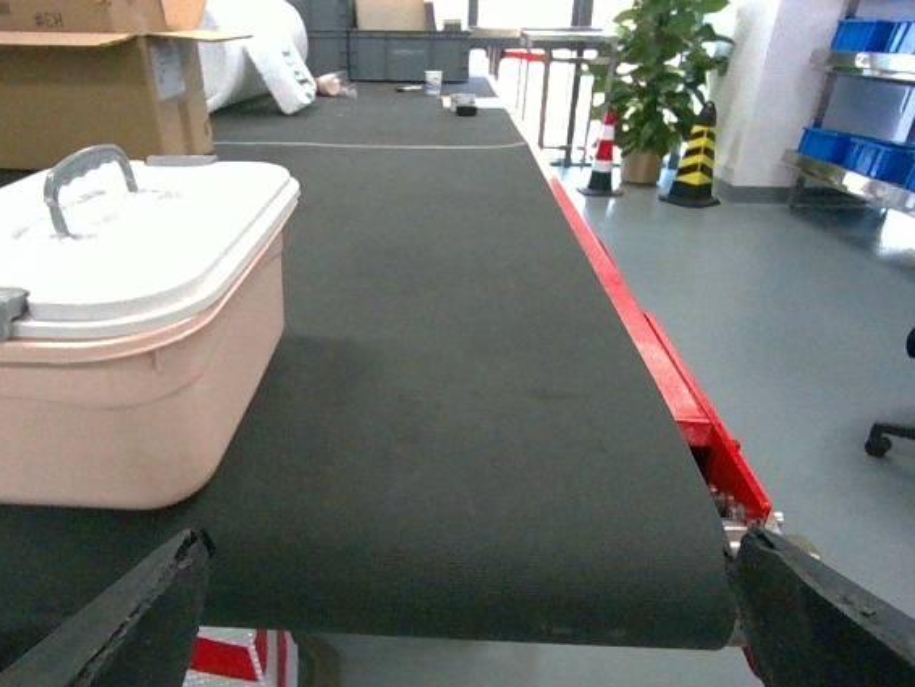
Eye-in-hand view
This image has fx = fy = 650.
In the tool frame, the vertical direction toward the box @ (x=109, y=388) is down.
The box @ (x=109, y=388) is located 308mm from the end effector's fingertips.
